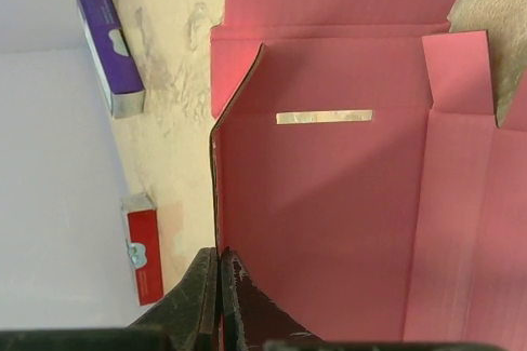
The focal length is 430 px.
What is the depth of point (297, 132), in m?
0.133
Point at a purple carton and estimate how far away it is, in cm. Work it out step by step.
Pixel: (116, 67)
Edge pixels: (92, 54), (125, 43)
Apparent size = sqrt((125 - 92)**2 + (54 - 43)**2) = 35 px
Actual size ~ 4.3 cm
Depth = focal length * actual size / apparent size = 430 * 4.3 / 35 = 52.8 cm
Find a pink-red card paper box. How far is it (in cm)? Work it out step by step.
Pixel: (137, 206)
Edge pixels: (128, 251), (158, 247)
Apparent size = sqrt((158 - 128)**2 + (251 - 247)**2) = 30 px
Actual size ~ 4.4 cm
Depth = focal length * actual size / apparent size = 430 * 4.4 / 30 = 63.1 cm
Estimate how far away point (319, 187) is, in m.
0.141
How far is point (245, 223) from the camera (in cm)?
14.0
